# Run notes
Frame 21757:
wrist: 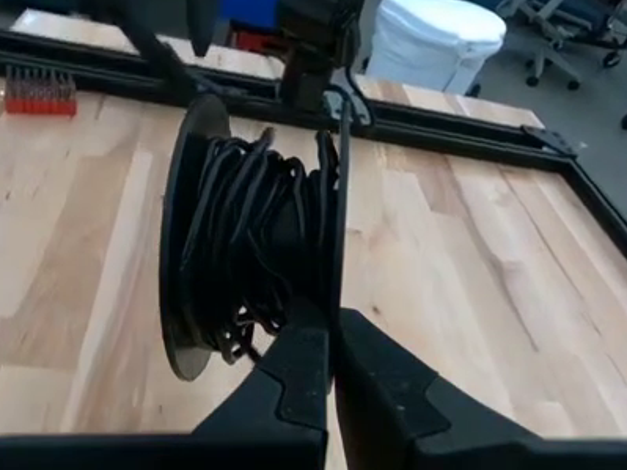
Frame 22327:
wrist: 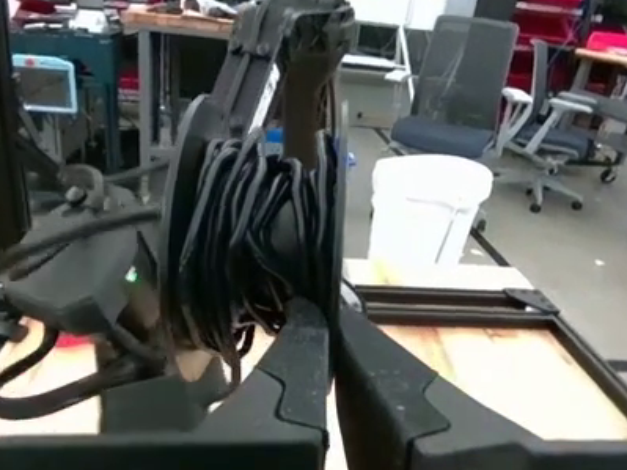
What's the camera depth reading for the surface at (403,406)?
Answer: about 65 mm
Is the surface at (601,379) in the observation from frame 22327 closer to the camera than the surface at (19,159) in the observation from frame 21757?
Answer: no
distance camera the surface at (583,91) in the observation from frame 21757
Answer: about 3456 mm
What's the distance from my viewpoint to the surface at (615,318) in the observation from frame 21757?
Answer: about 497 mm
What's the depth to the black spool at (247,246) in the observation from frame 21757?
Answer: about 110 mm
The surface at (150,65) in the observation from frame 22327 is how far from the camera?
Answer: about 2283 mm
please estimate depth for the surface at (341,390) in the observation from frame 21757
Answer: about 90 mm
